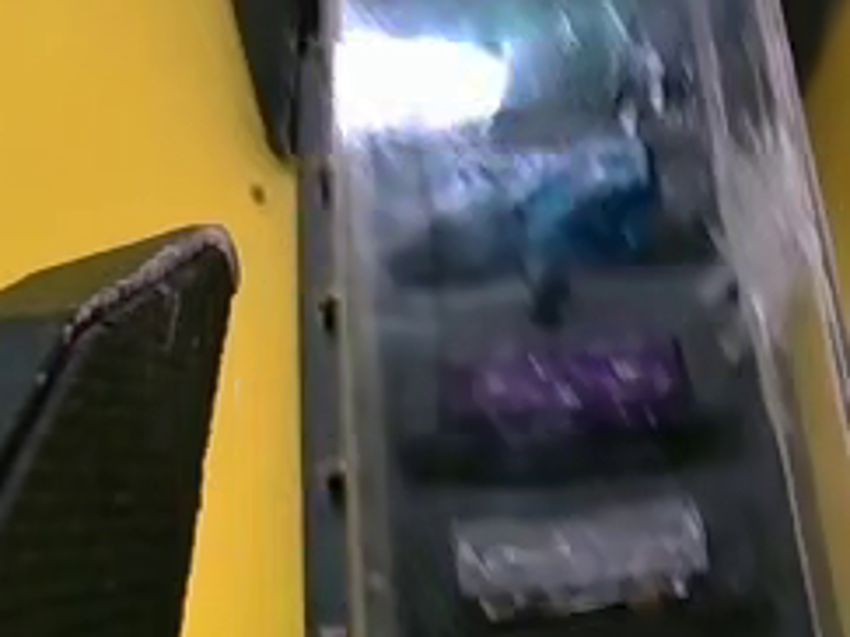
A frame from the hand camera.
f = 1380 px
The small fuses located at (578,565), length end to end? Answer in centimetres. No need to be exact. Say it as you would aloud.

two centimetres

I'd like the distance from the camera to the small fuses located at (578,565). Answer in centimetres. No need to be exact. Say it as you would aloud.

twelve centimetres

